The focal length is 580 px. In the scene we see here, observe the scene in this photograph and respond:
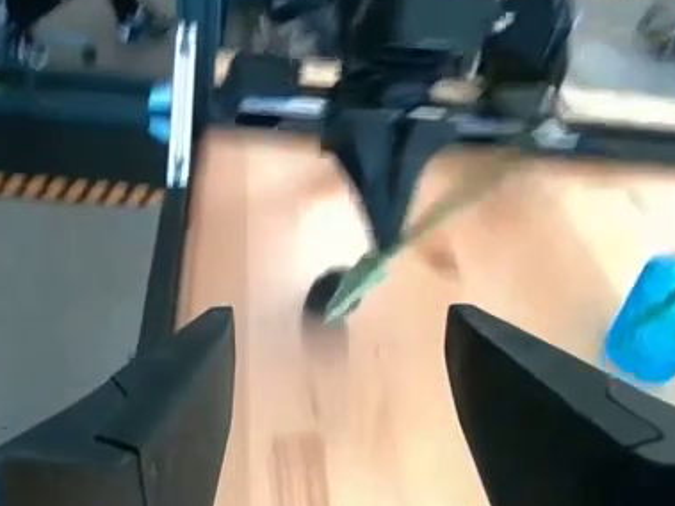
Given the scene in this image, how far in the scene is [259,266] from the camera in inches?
18.62

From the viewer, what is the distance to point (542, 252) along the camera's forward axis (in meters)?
0.553

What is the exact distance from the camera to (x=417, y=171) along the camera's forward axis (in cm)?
33.2

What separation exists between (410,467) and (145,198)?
31.8cm

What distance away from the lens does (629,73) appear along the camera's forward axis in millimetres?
3144

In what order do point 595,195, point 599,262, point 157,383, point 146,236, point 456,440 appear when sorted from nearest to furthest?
point 157,383 < point 456,440 < point 146,236 < point 599,262 < point 595,195

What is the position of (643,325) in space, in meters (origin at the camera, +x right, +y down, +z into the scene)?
(0.224, 0.053, 0.443)

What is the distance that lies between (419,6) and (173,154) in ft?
1.028

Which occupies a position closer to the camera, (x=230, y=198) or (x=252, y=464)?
(x=252, y=464)

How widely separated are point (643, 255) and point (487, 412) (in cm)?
54.8

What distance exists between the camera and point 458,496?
361 millimetres

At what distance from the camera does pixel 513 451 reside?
8.9cm

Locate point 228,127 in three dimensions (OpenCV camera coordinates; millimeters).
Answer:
(-120, -138, 621)

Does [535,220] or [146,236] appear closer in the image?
[146,236]

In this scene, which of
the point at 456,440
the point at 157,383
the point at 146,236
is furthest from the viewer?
the point at 146,236

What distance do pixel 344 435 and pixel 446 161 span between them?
36.3 centimetres

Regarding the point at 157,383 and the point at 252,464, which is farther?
the point at 252,464

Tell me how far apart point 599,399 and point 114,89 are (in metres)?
0.626

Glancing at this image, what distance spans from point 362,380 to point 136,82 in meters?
0.420

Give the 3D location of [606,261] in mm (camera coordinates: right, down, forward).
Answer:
(251, 7, 561)

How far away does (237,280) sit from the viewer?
1.498 ft

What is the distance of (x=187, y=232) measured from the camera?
1.606ft

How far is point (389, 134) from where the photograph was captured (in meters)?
0.327
